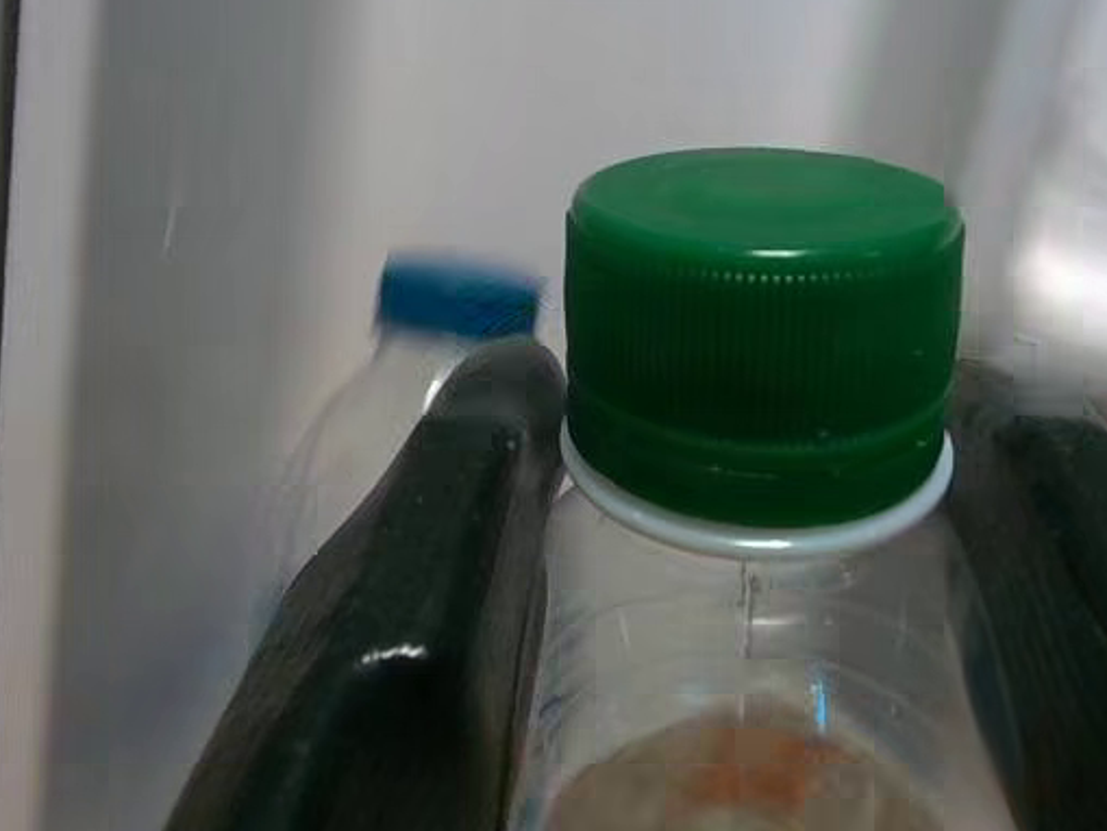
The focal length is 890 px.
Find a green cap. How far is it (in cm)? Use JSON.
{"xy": [764, 294], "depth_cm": 6.1}
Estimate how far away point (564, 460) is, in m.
0.077
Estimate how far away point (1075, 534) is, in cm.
6.3
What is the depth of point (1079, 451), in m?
0.070
